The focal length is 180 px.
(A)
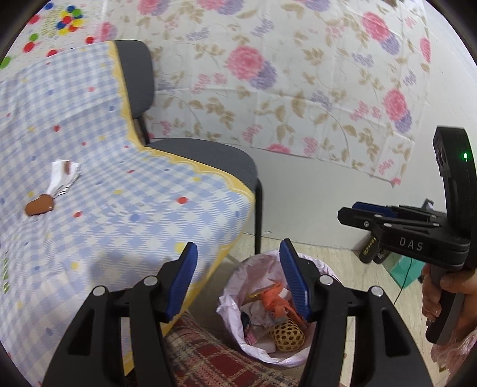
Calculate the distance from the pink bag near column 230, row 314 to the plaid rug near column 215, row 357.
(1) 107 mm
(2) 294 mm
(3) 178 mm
1
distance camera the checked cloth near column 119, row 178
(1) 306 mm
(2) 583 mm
1
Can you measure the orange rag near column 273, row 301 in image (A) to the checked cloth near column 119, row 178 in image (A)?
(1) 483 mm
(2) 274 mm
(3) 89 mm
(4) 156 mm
1
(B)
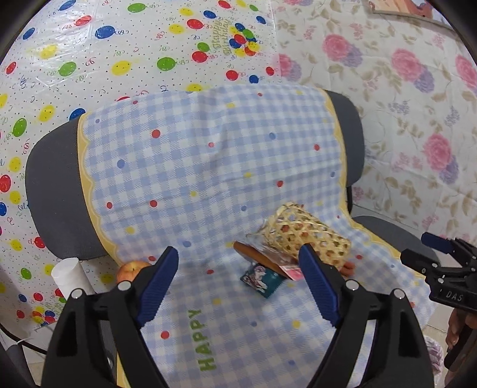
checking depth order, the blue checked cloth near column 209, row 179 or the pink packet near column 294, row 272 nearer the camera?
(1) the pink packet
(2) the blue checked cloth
1
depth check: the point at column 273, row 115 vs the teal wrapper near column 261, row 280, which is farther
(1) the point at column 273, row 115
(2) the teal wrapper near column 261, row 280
1
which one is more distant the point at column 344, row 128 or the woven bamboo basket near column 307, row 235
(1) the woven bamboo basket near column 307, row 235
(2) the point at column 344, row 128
2
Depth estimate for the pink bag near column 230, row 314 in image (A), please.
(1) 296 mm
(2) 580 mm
1
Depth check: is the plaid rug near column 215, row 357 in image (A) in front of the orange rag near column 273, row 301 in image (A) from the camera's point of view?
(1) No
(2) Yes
2
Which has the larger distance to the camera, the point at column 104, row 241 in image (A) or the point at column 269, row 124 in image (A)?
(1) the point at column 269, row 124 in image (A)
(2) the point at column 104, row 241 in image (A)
1
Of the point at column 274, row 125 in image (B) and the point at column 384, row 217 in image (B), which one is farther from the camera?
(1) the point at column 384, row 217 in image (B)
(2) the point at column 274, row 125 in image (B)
1
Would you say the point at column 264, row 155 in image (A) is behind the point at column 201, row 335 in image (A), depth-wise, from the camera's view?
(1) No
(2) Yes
2
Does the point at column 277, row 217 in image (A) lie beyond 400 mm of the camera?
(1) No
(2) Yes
2
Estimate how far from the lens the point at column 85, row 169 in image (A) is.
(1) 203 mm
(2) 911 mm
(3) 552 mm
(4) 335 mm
4
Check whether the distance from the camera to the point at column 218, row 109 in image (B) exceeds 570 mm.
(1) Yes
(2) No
2
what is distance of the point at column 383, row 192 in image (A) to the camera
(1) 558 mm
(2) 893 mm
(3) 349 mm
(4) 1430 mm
1
